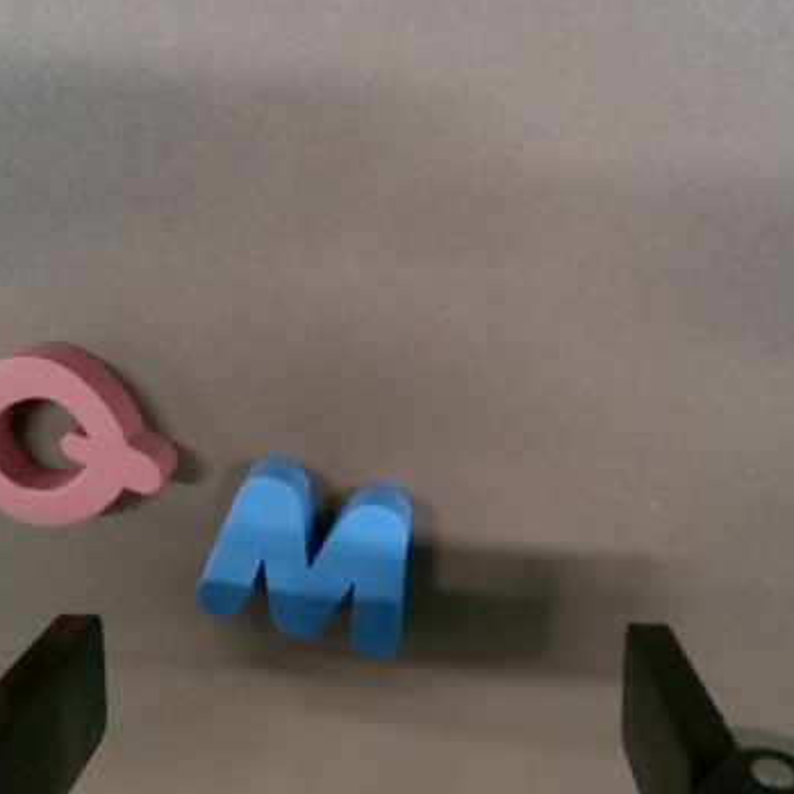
does the blue letter located at (360, 556) fall within 5 cm of gripper tips
[A] No
[B] Yes
B
